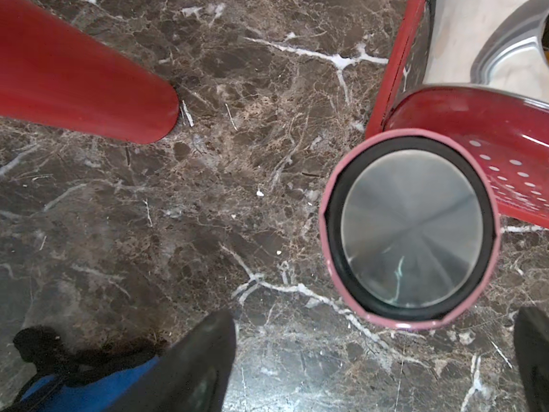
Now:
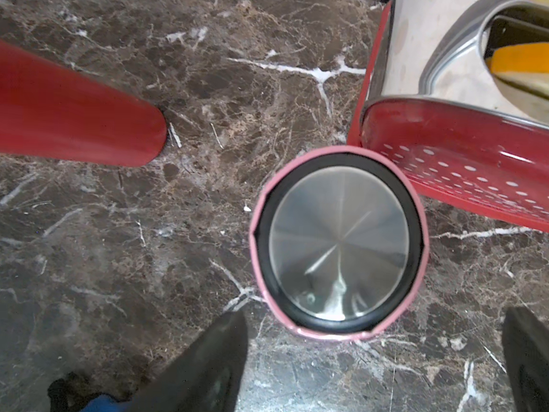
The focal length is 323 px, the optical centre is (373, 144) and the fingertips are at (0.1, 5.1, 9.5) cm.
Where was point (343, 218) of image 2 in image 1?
[418, 203]
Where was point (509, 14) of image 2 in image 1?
out of view
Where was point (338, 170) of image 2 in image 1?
[413, 153]
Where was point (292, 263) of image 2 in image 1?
[365, 245]
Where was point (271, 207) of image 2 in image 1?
[342, 188]
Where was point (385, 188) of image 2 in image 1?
[460, 175]
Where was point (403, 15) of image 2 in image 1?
[450, 2]
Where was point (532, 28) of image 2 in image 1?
out of view
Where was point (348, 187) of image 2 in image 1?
[424, 172]
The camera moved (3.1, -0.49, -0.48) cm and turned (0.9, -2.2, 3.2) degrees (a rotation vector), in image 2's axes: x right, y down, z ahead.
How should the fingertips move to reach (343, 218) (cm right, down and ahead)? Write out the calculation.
Match in image 1: (418, 203)
Lens distortion: small
With the camera's turn undone = (418, 203) rotated by (-0.9, 2.2, -3.2) degrees = (434, 206)
Parallax in x = 434 - 343 = 91 px
Pixels from centre = 434 - 373 = 61 px
Depth = (focal length * move right - pixels from centre * move ahead) / parallax = (323 * 3.1 - 61 * (-0.48)) / 91 = (1001.3 - (-29.28)) / 91 = 1030.58 / 91 = 11.3 cm
Right of the camera: about -1.1 cm
Down from the camera: about 2.4 cm
Offset = (right, down, depth) - fingertips = (-1.1, 2.4, 11.3) - (0.1, 5.1, 9.5) = (-1.2, -2.7, 1.8) cm
Is that point where the fingertips would close? no
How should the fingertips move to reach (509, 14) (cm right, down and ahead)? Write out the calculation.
Match in image 1: out of view, so can't triangulate
Depth: about 16.2 cm
Right of the camera: about 6.8 cm
Down from the camera: about -6.1 cm
Offset = (right, down, depth) - fingertips = (6.8, -6.1, 16.2) - (0.1, 5.1, 9.5) = (6.7, -11.2, 6.7) cm
Is that point where the fingertips would close? no
